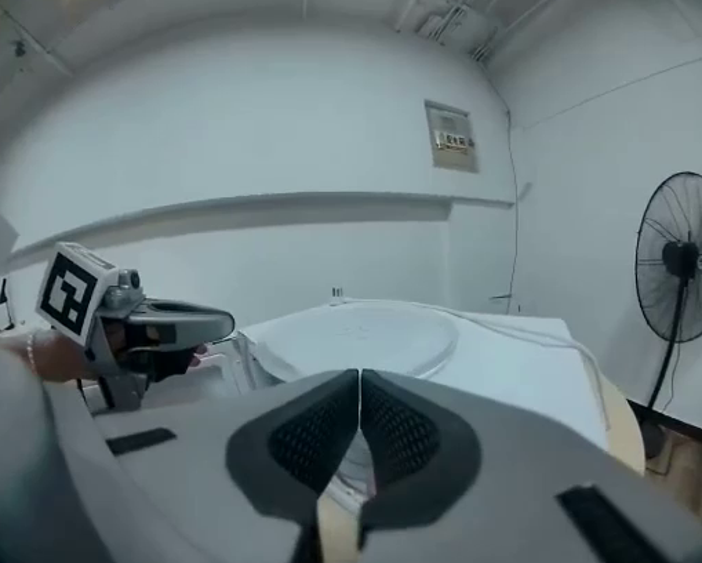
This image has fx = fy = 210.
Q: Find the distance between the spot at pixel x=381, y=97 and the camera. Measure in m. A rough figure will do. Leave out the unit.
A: 1.07
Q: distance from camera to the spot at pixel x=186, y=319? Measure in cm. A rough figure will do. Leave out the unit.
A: 16
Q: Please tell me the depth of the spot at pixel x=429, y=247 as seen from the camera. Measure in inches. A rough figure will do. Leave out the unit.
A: 56
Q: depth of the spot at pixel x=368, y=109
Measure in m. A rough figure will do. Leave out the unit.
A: 1.07
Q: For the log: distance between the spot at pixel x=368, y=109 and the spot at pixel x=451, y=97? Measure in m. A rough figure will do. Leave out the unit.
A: 0.76
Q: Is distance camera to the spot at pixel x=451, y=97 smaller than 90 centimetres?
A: no
